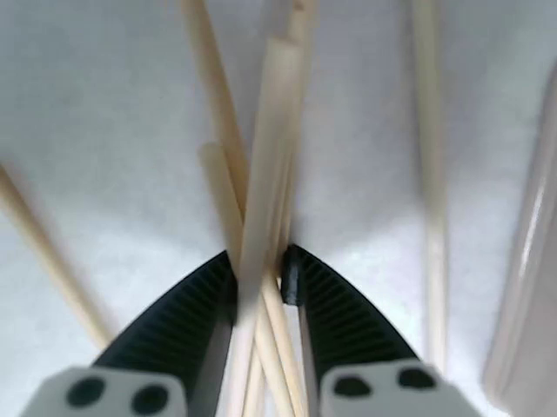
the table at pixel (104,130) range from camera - 10.8 cm.
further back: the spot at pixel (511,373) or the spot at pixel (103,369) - The spot at pixel (511,373).
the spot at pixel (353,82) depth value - 10.6 cm.
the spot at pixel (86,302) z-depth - 13.3 cm.
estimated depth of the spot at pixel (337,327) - 9.7 cm.
